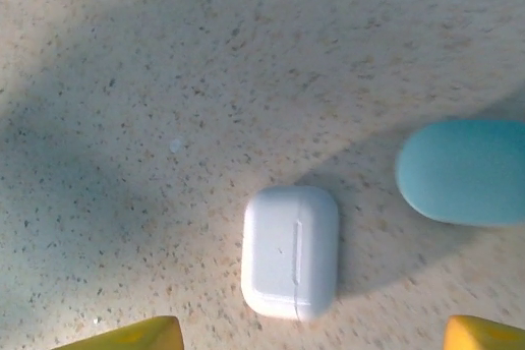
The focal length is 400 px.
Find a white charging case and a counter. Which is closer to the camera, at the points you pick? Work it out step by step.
White charging case: at (290, 250), depth ~ 17.2 cm
Counter: at (132, 42), depth ~ 24.2 cm
Depths: 17.2 < 24.2
Answer: white charging case
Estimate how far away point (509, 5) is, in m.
0.178
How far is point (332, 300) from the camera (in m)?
0.177
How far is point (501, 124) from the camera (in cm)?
15.1
